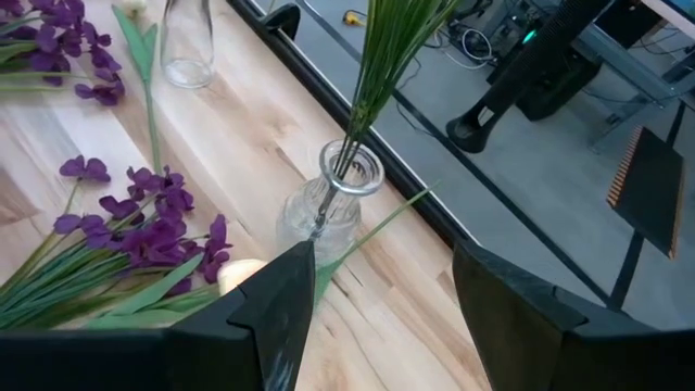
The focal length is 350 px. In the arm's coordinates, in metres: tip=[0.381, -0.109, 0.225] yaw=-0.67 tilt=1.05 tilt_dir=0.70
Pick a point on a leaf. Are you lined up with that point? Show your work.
Leaf: pixel (148, 297)
Spot straight below the gripper: (271, 383)
Offset right in the picture ≈ -0.106 m
Offset up in the picture ≈ 0.050 m
Picture right, in the arm's axes = (cos(yaw), sin(yaw)) = (cos(-0.67), sin(-0.67)) = (0.784, -0.621)
Picture up, in the arm's axes = (-sin(yaw), cos(yaw)) = (0.621, 0.784)
Move = offset right × picture right + offset up × picture up = -0.106 × (0.784, -0.621) + 0.050 × (0.621, 0.784) = (-0.052, 0.105) m
Goal = tip + move = (0.381, -0.109) + (-0.052, 0.105) = (0.329, -0.004) m
Length of the move = √((-0.052)² + 0.105²) = 0.117 m
Lined up (within 0.02 m)? 0.117 ≥ 0.02, so no
